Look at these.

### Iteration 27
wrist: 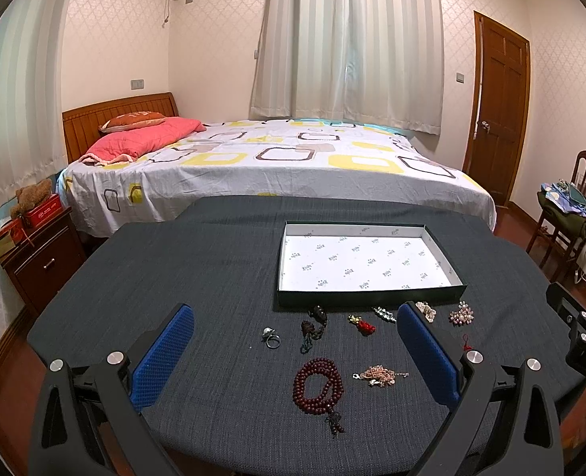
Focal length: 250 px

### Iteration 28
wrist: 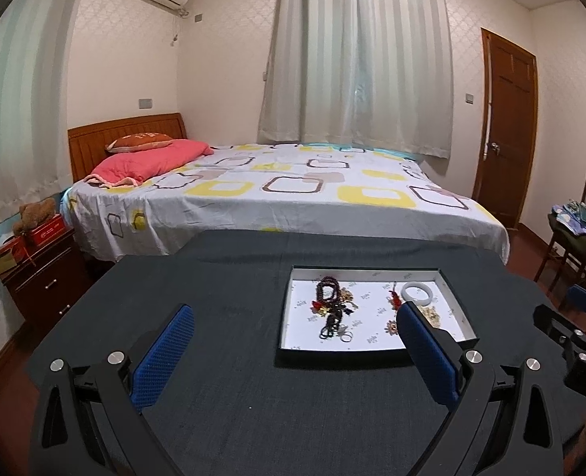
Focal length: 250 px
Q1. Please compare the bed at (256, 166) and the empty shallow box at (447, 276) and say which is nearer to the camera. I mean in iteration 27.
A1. The empty shallow box

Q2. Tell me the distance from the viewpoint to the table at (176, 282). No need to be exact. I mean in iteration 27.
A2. Roughly 41cm

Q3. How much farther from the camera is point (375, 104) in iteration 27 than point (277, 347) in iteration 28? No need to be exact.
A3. 139cm

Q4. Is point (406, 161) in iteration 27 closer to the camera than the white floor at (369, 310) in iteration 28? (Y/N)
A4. N

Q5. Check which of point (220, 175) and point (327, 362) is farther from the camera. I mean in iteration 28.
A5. Point (220, 175)

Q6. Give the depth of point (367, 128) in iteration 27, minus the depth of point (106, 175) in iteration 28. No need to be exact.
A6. 72cm

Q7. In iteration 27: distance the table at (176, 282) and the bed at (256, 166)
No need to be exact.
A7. Roughly 50cm

